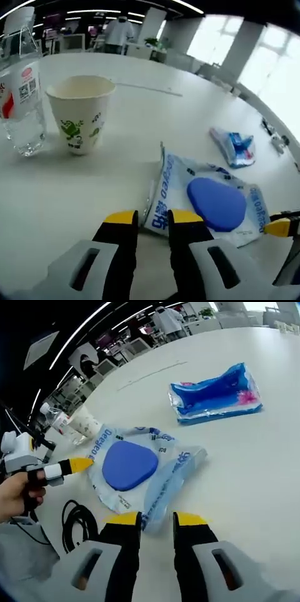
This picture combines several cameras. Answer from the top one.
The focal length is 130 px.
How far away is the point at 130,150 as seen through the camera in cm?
17.9

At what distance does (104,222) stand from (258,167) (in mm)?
392

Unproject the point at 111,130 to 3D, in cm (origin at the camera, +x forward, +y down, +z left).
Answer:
(19.6, -3.0, 5.9)

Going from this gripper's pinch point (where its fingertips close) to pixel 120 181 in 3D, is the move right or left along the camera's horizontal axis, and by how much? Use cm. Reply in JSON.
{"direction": "left", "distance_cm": 2.9}

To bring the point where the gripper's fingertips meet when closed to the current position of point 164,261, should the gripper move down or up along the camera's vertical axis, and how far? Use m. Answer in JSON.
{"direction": "down", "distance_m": 0.055}

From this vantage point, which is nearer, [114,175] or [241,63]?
[114,175]

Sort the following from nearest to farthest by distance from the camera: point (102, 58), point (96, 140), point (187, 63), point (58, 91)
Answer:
point (58, 91)
point (96, 140)
point (102, 58)
point (187, 63)

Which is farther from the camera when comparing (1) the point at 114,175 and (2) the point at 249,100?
(2) the point at 249,100

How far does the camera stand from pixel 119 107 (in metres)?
0.246

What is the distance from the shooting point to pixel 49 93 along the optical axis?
9.1 cm

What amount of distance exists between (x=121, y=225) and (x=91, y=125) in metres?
0.095

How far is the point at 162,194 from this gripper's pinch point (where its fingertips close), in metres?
0.020

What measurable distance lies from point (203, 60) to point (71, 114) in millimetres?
4054

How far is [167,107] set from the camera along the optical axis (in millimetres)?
305

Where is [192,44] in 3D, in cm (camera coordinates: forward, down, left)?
(316.9, -347.0, -141.4)

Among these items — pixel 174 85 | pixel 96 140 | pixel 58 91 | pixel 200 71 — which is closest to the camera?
pixel 58 91

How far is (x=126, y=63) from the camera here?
1.745 feet

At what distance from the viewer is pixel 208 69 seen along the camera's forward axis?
6.346 ft

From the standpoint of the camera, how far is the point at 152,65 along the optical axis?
65.5 cm

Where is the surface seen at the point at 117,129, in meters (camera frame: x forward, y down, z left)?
(0.201, -0.032, 0.051)

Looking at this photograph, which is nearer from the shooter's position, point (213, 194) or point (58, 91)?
point (58, 91)

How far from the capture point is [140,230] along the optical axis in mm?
112

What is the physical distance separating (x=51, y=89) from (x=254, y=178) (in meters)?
0.393

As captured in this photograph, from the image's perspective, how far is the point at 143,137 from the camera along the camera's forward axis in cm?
20.6

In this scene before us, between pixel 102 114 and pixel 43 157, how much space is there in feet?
0.320

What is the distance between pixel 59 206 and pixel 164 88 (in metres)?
0.416

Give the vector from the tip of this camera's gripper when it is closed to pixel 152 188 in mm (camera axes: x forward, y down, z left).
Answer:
(23, -10, -7)
